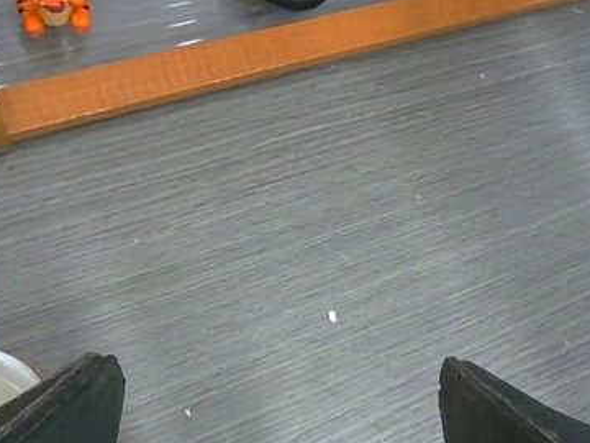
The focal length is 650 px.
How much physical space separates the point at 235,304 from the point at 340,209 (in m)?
0.072

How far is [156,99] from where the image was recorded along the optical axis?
28.4cm

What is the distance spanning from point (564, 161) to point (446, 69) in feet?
0.284

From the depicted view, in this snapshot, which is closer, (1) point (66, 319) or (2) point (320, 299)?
(1) point (66, 319)

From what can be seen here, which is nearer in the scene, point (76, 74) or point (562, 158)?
point (76, 74)

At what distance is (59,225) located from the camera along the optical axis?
274 millimetres

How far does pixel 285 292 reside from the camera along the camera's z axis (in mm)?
296

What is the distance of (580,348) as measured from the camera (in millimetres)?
338

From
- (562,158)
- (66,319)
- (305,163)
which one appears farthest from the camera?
(562,158)

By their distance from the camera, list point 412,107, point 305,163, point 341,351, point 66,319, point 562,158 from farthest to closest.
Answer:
1. point 562,158
2. point 412,107
3. point 305,163
4. point 341,351
5. point 66,319

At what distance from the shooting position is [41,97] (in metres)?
0.264

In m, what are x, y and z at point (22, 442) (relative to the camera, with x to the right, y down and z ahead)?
(-0.039, 0.032, 0.089)

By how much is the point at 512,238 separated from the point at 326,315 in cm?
11.7

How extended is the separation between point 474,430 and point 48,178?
0.221 meters

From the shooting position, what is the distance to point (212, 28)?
32.1 centimetres

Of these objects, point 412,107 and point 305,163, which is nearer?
point 305,163

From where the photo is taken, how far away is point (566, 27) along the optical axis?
1.342 feet

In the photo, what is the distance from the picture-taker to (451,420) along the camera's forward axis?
0.435 feet

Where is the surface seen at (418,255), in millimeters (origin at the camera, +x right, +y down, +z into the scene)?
(62, 17, 324)

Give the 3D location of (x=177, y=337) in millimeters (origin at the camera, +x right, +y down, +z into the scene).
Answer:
(-51, 50, 274)

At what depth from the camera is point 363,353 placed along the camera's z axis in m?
0.298

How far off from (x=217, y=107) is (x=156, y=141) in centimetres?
3.5

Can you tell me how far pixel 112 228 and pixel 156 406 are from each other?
79 mm
